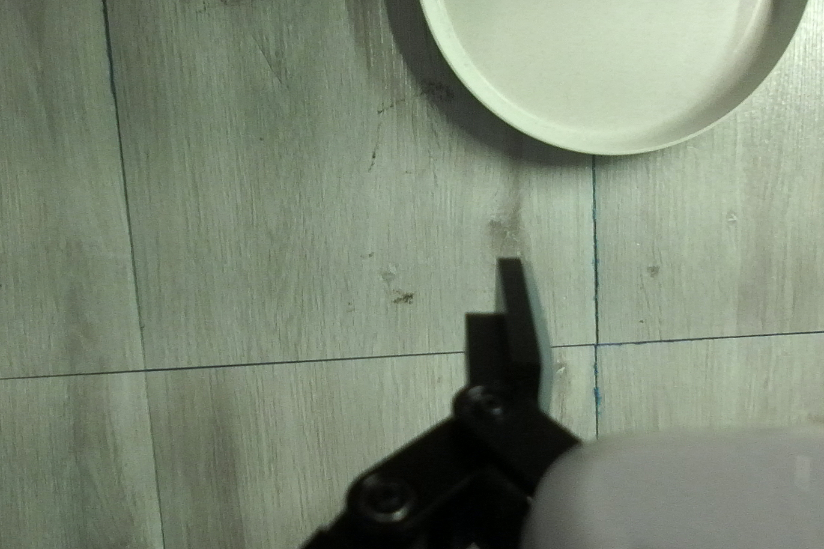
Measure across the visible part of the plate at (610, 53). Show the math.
Real size ≈ 21.2 cm
Edges: (447, 59), (778, 59)
Size in pixels = 778 - 447 = 331 px
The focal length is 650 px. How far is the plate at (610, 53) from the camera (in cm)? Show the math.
Distance = focal length × real size / size in pixels = 650 × 21.2 / 331 = 41.6 cm
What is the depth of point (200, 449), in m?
0.447
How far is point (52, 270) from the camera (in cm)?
42.5
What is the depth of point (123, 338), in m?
0.433
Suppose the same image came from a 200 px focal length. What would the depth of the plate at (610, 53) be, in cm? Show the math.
Distance = focal length × real size / size in pixels = 200 × 21.2 / 331 = 12.8 cm
